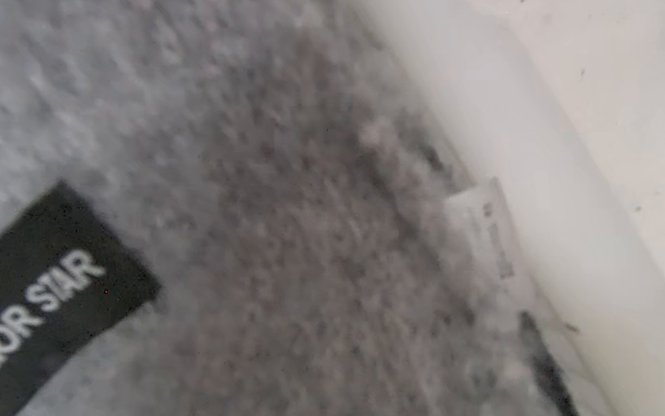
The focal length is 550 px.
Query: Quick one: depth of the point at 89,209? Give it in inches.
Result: 3.2 in.
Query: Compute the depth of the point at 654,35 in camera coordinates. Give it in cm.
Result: 17.0 cm.
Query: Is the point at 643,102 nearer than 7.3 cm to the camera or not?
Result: Nope.
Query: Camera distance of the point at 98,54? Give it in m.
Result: 0.078 m.
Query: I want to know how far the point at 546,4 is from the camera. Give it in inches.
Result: 7.0 in.
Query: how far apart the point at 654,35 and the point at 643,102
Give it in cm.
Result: 2.0 cm.
